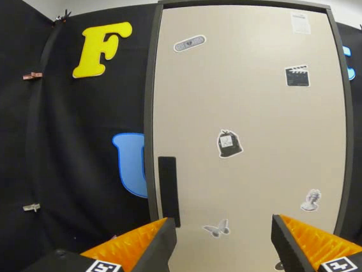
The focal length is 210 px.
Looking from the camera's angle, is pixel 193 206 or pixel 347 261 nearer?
pixel 347 261

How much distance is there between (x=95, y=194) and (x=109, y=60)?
67.5 cm

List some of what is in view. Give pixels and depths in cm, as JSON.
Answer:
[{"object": "shut cabinet door", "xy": [251, 147], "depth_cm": 36.3}, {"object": "handle", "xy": [169, 191], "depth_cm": 39.3}]

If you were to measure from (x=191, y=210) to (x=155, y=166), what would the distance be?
0.392 ft

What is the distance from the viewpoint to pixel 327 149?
32.8 centimetres

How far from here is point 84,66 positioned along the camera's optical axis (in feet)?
2.839

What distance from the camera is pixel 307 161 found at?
0.339 metres

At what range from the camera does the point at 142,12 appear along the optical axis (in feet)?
2.816

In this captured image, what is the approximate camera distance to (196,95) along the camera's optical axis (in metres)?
0.381

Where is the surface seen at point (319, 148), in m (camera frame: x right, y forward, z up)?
(0.257, 0.332, -0.030)

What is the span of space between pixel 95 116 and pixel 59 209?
1.777 ft

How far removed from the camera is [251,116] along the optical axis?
1.183ft

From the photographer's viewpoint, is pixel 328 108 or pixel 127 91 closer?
pixel 328 108

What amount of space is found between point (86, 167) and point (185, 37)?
2.417 feet

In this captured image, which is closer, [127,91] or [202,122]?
[202,122]

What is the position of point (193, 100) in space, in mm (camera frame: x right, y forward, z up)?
(22, 383, 76)

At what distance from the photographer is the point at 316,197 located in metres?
0.335

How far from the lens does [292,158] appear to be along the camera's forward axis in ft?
1.134
